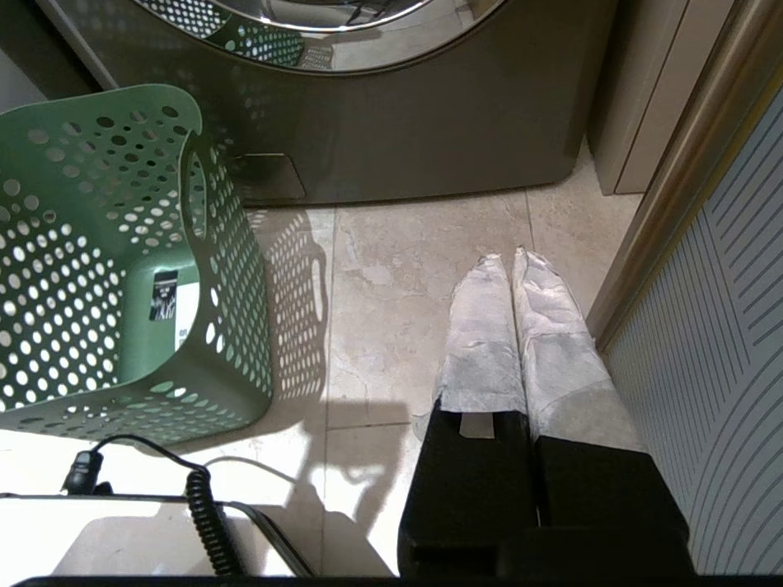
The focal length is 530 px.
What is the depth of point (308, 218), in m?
0.915
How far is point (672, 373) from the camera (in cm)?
45.7
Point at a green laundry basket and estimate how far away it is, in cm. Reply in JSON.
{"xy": [59, 240], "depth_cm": 71.0}
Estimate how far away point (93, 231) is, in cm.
76.5
